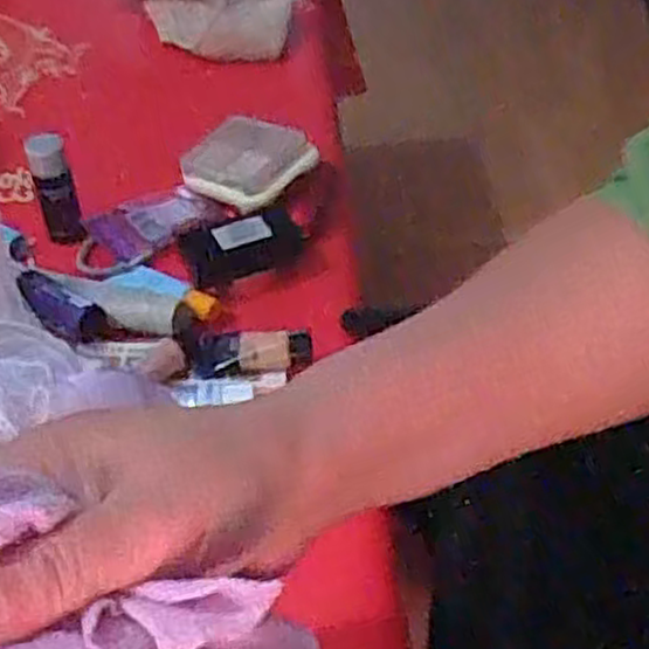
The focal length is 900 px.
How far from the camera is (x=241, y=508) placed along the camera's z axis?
0.242 m

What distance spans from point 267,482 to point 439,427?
7.6 centimetres

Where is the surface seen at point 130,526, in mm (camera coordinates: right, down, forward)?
(-50, 52, 227)

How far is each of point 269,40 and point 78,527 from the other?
60.0cm

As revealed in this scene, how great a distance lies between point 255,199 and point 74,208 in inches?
4.42

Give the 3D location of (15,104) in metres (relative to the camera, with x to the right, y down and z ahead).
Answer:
(-0.239, -0.170, 0.688)

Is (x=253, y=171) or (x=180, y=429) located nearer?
(x=180, y=429)

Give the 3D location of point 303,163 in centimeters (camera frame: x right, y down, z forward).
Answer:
(-1.3, -9.8, 55.0)

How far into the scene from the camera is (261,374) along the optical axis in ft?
1.544

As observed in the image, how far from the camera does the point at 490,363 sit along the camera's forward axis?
0.307 m

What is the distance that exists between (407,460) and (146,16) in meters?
0.579

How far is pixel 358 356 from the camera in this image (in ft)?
0.996

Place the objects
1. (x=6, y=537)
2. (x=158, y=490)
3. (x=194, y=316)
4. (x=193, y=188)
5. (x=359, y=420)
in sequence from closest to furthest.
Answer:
(x=6, y=537) < (x=158, y=490) < (x=359, y=420) < (x=194, y=316) < (x=193, y=188)

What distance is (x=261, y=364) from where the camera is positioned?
0.471 metres

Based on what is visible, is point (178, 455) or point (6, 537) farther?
point (178, 455)

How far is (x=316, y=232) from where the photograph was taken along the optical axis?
55.8cm

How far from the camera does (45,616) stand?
0.215 metres

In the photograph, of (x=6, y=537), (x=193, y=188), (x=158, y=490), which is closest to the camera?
(x=6, y=537)

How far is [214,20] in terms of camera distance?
721mm

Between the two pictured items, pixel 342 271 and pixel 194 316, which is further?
pixel 342 271

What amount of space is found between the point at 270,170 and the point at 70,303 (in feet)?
0.476

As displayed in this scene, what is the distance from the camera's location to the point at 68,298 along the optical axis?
483 millimetres

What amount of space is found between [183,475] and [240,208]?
332mm
